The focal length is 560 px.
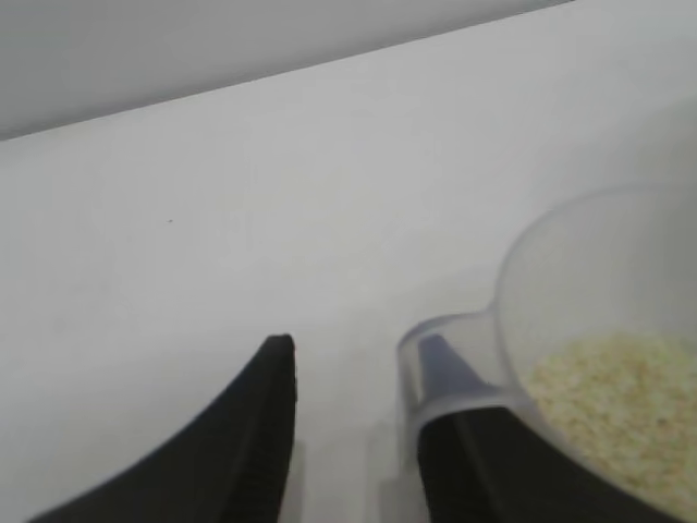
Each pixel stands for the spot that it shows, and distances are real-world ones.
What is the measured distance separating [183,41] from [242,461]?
0.308m

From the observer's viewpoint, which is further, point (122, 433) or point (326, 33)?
point (326, 33)

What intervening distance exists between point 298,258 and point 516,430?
0.149m

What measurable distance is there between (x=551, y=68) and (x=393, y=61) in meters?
0.091

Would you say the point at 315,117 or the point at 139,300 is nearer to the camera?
the point at 139,300

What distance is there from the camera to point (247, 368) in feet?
0.337

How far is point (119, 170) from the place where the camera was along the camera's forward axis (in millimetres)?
287

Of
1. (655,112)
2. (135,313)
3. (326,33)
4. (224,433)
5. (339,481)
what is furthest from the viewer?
(326,33)

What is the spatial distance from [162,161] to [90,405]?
141 millimetres

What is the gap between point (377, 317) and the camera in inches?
7.72

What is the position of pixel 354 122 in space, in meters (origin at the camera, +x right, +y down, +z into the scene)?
(0.000, -0.065, 0.295)

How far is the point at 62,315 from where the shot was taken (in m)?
0.216

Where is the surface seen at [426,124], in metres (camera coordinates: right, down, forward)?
(0.036, -0.062, 0.286)

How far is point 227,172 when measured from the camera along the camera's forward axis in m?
0.275

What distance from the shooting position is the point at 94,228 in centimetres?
25.4

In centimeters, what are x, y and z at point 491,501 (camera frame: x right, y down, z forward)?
(1.6, 2.9, 6.5)

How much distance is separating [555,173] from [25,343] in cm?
22.0

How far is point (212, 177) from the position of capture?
273 mm

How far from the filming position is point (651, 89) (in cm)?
28.4

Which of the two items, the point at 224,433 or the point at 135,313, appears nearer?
the point at 224,433

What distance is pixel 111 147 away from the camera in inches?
11.97

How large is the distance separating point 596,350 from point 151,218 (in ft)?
0.622

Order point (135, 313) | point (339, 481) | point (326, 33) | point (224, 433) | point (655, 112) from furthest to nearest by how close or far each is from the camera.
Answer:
point (326, 33) > point (655, 112) > point (135, 313) > point (339, 481) > point (224, 433)
